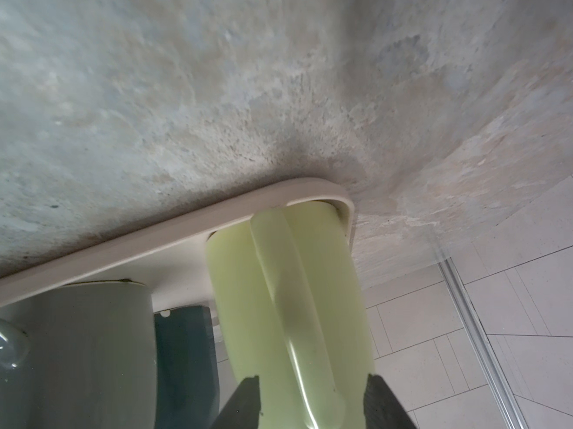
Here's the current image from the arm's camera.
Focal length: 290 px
In the wrist camera view, aligning the jaws with the handle at pixel (279, 257) takes a move of 11 millimeters to the left and 31 millimeters up.
Taken left-right from the claw, the green mug at pixel (288, 293) is located 8 millimeters to the left.
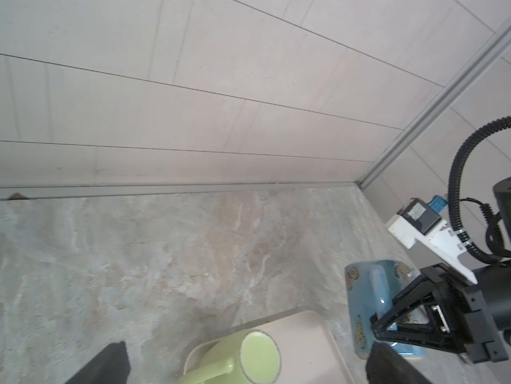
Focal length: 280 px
In the wrist camera view, aligning the jaws with the handle at pixel (190, 383) takes a move of 63 millimeters to the left and 238 millimeters down.
Taken left-right from the claw, the green mug at pixel (232, 382) is located 14 millimeters to the left.
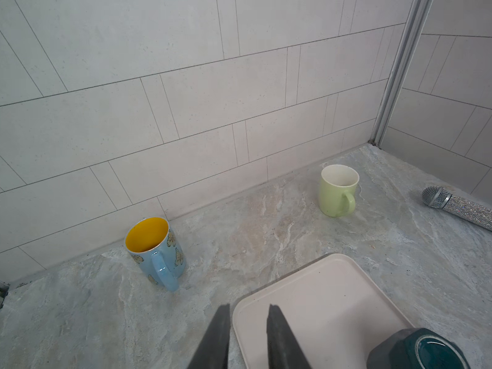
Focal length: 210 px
Taken left-right from the claw, the blue butterfly mug at pixel (155, 251) is located 159 millimeters to the left.
